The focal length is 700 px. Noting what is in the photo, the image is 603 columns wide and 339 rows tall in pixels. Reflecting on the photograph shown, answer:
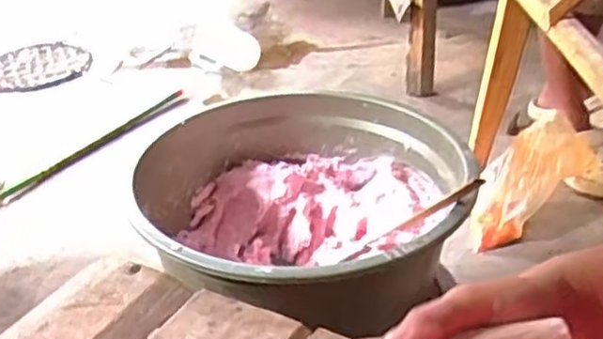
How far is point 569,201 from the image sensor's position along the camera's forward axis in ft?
4.446

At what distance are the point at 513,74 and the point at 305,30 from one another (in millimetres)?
941

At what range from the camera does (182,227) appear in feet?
3.224

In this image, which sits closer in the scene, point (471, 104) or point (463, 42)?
point (471, 104)

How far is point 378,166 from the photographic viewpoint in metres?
0.994

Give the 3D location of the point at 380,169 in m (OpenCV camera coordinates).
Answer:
(0.108, 0.000, 0.985)

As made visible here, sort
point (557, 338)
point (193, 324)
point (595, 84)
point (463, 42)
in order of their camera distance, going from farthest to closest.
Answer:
point (463, 42), point (595, 84), point (193, 324), point (557, 338)

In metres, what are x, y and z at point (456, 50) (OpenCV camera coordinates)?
(0.413, -0.321, 1.960)

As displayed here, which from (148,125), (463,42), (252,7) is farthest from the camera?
(252,7)

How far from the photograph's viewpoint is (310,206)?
3.186ft

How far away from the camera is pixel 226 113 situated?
3.293ft

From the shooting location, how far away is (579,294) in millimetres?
397

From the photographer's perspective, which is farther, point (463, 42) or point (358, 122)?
point (463, 42)

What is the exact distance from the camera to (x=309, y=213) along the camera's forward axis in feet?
3.195

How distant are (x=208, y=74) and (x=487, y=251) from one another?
1.010 meters

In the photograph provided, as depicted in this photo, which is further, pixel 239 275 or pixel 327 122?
pixel 327 122

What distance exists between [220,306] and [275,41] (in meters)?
1.450

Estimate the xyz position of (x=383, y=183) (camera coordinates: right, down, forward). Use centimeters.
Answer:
(10.9, 1.9, 96.0)

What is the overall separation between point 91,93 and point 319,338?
1557 mm

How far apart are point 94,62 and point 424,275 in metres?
1.445

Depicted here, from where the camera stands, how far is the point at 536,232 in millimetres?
1291

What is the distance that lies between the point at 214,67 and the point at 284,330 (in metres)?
1.405

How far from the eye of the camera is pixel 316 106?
1021 millimetres
